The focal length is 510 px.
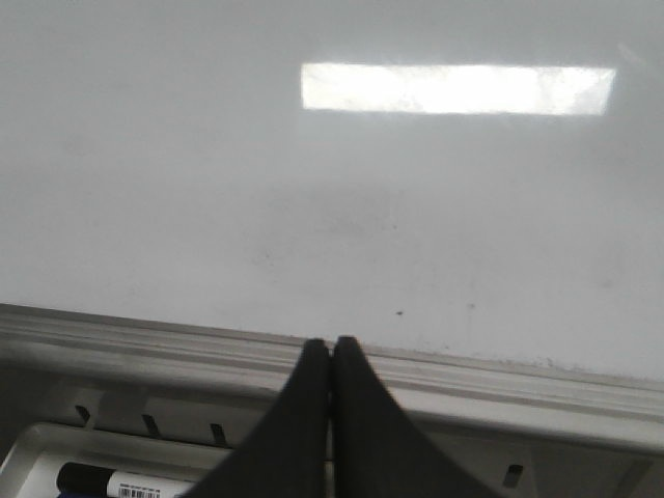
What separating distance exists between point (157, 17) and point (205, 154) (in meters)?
0.078

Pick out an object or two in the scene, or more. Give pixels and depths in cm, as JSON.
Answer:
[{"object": "white tray", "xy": [32, 450], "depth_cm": 28.2}, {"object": "rail", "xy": [498, 380], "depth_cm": 20.1}]

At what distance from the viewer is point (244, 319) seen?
211 millimetres

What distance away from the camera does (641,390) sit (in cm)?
19.6

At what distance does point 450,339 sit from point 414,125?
95 millimetres

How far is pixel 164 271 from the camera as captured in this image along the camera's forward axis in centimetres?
21.5

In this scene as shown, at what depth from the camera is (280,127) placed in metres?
0.231

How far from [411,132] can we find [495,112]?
0.038 m

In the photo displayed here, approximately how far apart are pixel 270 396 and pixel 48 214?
0.417 feet

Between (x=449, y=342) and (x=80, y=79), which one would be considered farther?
(x=80, y=79)

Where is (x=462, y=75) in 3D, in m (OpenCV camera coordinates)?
(0.057, -0.074, 0.233)

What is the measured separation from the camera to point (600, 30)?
233mm

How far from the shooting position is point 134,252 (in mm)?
218

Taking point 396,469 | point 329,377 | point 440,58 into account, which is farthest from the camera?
point 440,58

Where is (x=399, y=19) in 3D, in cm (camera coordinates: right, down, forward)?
(3.0, -10.3, 24.0)

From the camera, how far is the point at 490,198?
0.708 ft

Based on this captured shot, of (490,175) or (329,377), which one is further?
(490,175)

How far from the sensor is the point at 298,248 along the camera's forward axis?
0.216 metres
